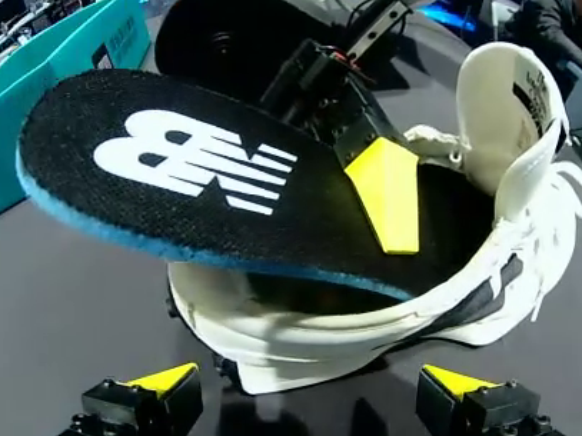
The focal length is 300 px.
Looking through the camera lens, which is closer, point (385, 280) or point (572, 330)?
point (385, 280)

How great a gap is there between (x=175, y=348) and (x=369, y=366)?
5.06 inches

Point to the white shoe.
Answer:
(512, 242)

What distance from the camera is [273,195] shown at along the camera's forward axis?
3.20 inches

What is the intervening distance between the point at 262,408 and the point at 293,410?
0.76 inches

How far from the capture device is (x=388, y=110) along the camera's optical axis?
0.308m

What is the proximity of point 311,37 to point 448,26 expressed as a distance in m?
2.527

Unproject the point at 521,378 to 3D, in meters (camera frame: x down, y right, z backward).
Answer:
(0.110, 0.164, -0.147)

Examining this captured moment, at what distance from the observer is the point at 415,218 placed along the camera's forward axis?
105mm

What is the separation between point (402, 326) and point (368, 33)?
0.129 metres

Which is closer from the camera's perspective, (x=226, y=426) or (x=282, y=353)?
(x=282, y=353)

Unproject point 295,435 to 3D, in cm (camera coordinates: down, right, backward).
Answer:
(12.7, -0.1, -14.5)

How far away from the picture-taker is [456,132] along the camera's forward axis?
0.291 meters

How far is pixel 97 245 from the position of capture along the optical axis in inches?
9.04

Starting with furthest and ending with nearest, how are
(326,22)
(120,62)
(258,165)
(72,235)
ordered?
(120,62) → (72,235) → (326,22) → (258,165)

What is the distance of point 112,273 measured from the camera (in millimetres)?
213

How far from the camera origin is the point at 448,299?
93 millimetres

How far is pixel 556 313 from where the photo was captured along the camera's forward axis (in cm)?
16.9
